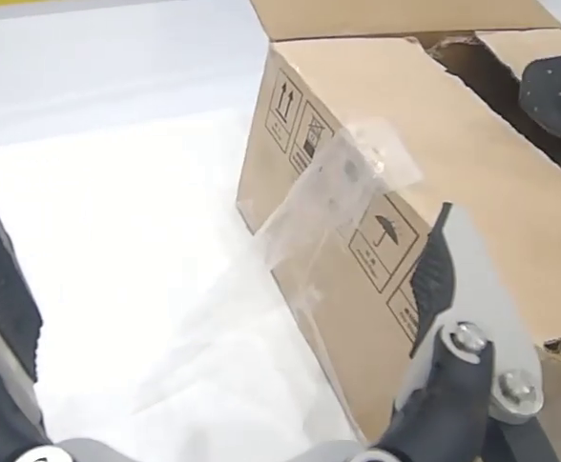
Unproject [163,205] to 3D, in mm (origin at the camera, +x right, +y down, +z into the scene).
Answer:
(-102, -22, 397)

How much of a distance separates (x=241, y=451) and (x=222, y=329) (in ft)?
0.266

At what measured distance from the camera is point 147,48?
1.749 meters

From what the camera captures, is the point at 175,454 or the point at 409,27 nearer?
the point at 175,454

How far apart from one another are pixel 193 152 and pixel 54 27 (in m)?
1.697

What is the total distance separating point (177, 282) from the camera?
350 mm

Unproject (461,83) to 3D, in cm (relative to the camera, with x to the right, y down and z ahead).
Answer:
(12.0, -9.9, 31.3)

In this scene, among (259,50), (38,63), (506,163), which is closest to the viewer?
(506,163)

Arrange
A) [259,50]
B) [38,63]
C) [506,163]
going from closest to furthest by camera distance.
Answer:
[506,163], [38,63], [259,50]

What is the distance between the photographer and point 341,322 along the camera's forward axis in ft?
0.963

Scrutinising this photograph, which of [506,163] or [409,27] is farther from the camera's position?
[409,27]

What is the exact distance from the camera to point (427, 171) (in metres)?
0.240

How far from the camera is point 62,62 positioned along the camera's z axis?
5.083 feet

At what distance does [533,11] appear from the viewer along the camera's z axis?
1.385 feet

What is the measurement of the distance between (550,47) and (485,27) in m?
0.059

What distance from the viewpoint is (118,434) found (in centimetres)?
27.2

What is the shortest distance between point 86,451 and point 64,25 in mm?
2089

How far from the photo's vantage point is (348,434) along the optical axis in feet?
1.015

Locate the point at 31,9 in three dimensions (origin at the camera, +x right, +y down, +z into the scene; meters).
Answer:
(-1.081, -0.976, 1.766)

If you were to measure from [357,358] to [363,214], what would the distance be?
9.2 cm

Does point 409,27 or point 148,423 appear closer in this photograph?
point 148,423

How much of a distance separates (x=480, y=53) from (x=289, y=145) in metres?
0.203

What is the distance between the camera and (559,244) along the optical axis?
228mm
